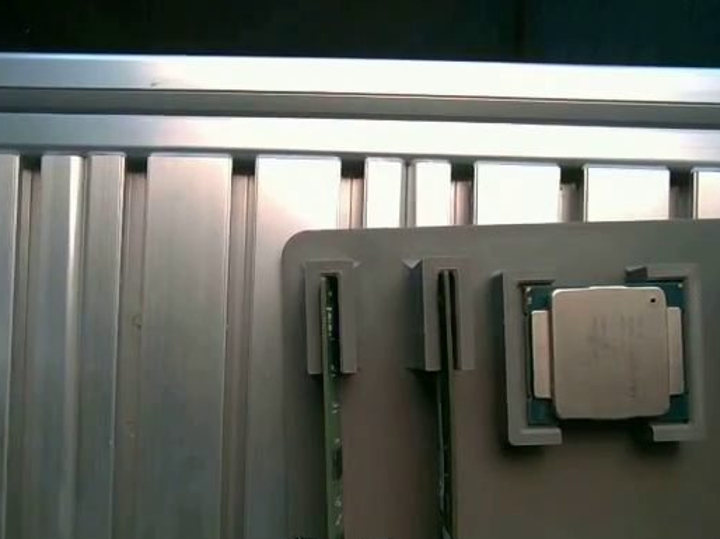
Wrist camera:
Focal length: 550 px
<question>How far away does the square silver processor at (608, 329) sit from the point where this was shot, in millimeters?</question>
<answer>177 millimeters</answer>
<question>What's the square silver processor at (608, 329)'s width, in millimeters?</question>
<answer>38 millimeters</answer>
